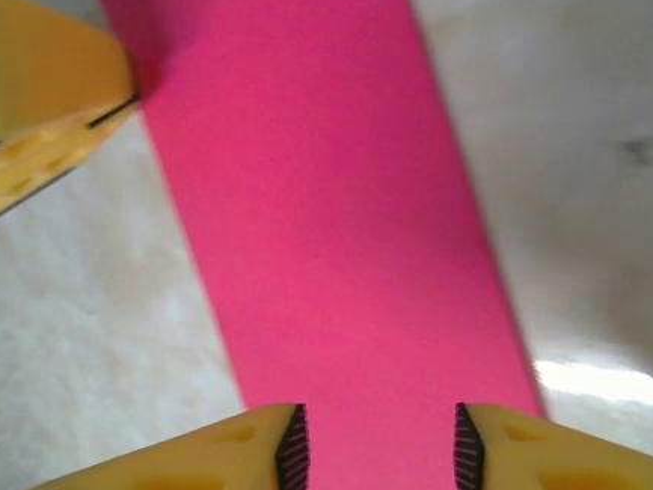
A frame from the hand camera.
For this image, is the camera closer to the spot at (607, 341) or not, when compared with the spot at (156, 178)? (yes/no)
yes

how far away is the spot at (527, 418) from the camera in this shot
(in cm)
8.2 cm

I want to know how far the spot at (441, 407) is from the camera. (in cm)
13.4 cm

